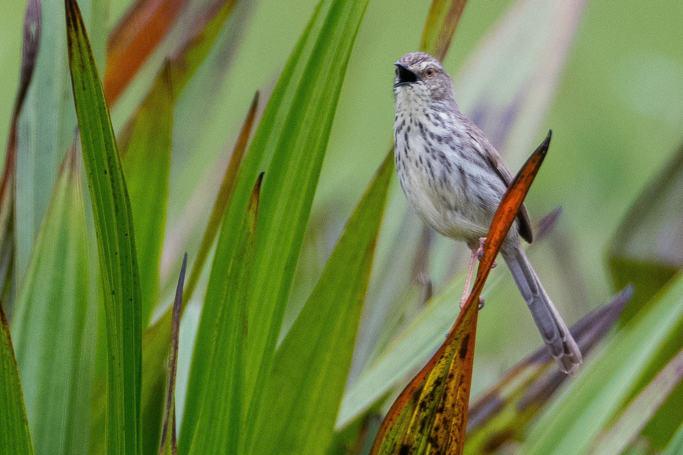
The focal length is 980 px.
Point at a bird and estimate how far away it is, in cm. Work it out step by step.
Position in the image: (464, 185)
Opposite edges: (396, 63), (573, 374)
Size in pixels = √((573 − 396)² + (374 − 63)²) = 358 px
Physical size ≈ 12.0 cm
Depth = focal length × physical size ÷ size in pixels = 980 × 12.0 ÷ 358 = 32.8 cm
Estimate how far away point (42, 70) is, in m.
0.320
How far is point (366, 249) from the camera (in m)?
0.273
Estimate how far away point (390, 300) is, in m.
0.349
